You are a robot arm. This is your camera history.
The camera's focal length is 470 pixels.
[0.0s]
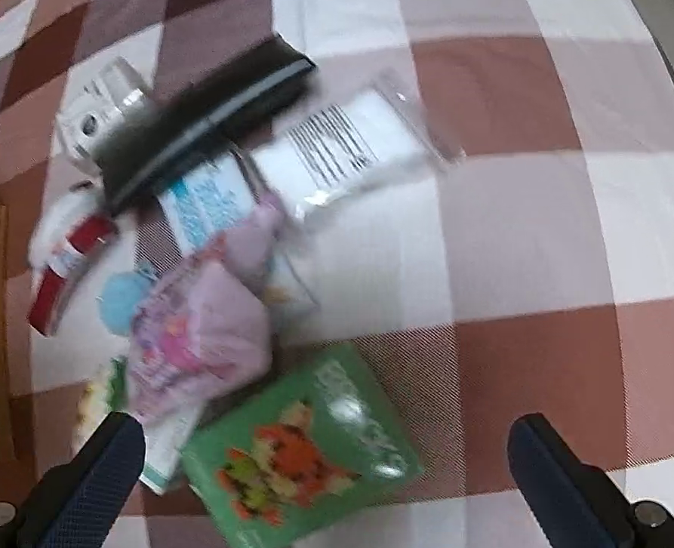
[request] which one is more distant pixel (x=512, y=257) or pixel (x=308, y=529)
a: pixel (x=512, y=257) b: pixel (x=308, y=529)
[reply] a
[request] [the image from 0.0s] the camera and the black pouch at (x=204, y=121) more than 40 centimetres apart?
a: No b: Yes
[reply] a
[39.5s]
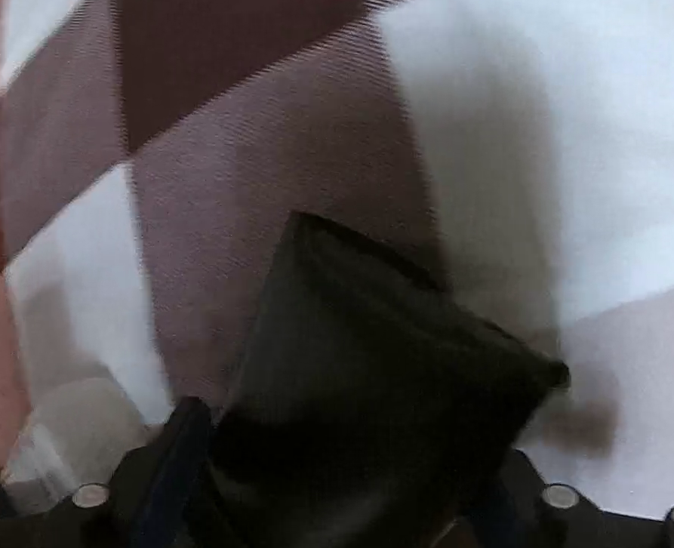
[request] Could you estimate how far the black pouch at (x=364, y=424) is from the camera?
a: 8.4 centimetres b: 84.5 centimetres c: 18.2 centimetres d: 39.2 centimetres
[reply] a
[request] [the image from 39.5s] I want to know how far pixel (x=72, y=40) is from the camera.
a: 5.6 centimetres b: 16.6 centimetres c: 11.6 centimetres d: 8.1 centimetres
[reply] b
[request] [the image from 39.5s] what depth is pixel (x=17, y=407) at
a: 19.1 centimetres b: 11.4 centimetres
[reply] a
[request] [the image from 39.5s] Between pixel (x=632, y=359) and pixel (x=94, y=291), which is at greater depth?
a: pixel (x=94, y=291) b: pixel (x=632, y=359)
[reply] a
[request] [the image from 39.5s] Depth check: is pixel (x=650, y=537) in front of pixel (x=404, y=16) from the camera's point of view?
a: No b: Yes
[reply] b
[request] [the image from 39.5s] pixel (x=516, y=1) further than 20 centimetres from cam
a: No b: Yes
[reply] a
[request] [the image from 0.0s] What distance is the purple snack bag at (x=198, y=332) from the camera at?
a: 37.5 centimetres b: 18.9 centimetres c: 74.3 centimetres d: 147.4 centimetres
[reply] b
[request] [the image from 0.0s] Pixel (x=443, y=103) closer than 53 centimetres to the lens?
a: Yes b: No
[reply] a
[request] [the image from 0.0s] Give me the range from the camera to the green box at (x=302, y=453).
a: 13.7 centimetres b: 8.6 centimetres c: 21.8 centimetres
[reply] c
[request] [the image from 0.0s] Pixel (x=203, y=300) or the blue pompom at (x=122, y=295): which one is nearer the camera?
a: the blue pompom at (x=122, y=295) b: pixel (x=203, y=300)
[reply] b
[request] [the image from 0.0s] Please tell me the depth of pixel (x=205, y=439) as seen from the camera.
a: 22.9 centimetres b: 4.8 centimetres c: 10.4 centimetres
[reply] a
